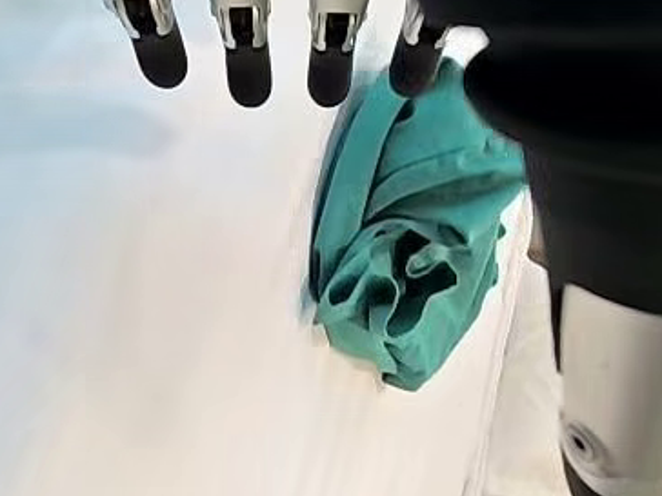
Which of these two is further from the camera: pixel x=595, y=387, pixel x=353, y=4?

Pixel x=353, y=4.

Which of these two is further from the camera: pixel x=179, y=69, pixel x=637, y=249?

Pixel x=179, y=69.

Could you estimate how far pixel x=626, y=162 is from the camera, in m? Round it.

0.06 m.

